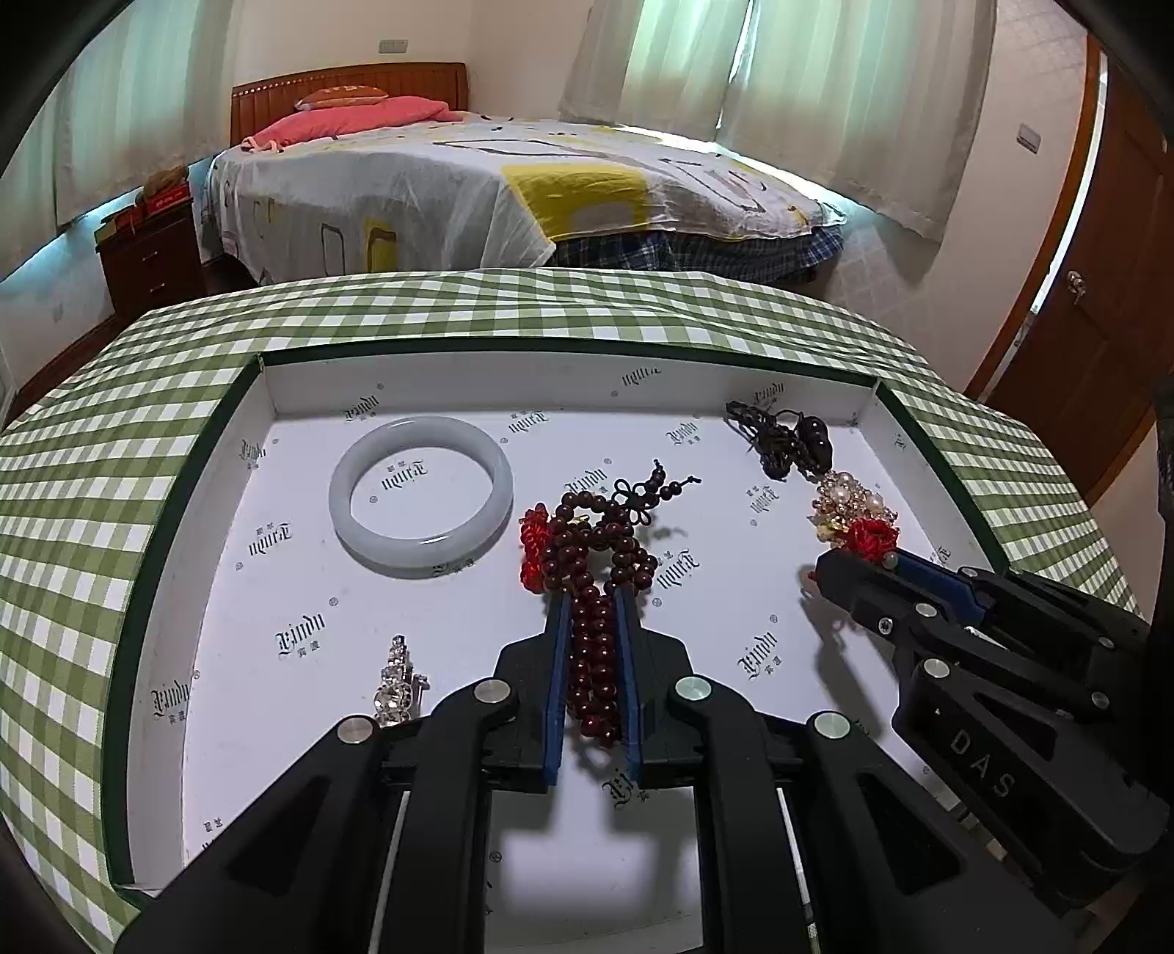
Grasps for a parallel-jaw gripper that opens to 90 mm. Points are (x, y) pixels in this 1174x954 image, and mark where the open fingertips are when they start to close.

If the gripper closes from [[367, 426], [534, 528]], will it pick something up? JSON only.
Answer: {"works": false, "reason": "blocked"}

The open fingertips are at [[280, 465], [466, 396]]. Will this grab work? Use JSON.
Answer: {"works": false, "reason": "slips"}

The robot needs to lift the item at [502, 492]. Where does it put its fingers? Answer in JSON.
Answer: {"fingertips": [[307, 514], [534, 469]]}

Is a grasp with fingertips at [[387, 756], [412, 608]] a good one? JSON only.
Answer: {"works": true}

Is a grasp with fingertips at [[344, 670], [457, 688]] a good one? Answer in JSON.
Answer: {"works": true}

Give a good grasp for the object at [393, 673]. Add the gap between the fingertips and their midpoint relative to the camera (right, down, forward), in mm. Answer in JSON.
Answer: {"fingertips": [[351, 668], [453, 690]], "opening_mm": 32, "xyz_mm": [-55, 54, 112]}

